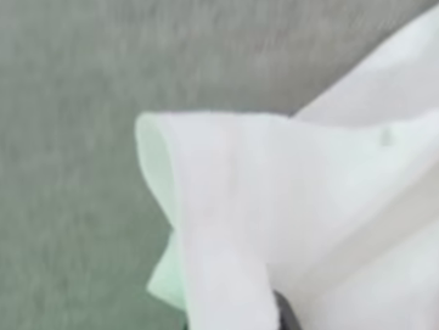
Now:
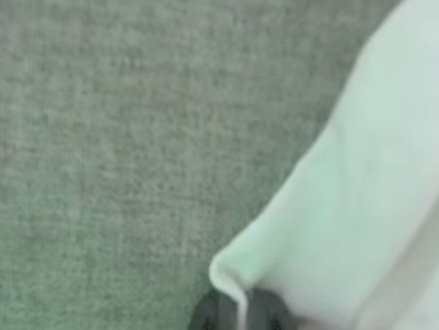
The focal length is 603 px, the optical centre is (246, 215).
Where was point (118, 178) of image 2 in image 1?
out of view
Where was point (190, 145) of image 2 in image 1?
out of view
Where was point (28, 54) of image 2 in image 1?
out of view
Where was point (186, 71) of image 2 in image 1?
out of view
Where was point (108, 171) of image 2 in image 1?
out of view
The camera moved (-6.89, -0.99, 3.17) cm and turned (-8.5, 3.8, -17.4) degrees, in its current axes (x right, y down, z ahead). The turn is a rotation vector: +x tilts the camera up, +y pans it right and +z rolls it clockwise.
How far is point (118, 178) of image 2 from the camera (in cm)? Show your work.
In image 1: out of view, so can't triangulate
Depth: about 8.4 cm
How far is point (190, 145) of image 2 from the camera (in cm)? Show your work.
In image 1: out of view, so can't triangulate
Depth: about 8.3 cm
